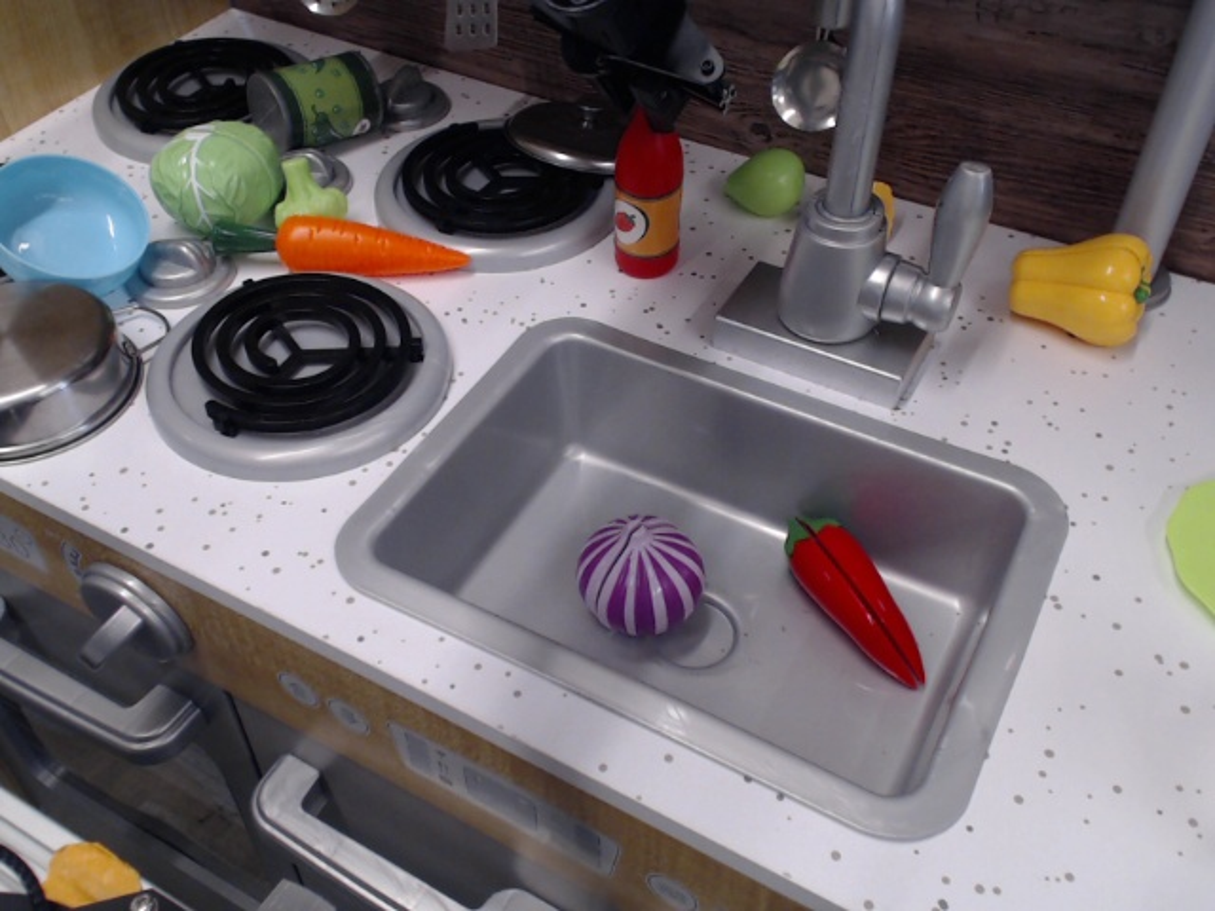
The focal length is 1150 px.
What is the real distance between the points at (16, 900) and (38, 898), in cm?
0.5
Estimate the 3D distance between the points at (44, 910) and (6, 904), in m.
0.009
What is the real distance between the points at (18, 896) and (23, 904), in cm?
0.3
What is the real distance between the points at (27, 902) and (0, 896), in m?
0.007
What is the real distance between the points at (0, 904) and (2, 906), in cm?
0.1
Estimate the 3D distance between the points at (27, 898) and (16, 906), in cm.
0.3
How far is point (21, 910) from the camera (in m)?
0.261
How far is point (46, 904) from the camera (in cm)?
26.2
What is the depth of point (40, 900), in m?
0.263
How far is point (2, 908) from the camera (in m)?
0.261
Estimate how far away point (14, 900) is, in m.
0.263
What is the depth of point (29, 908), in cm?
26.1
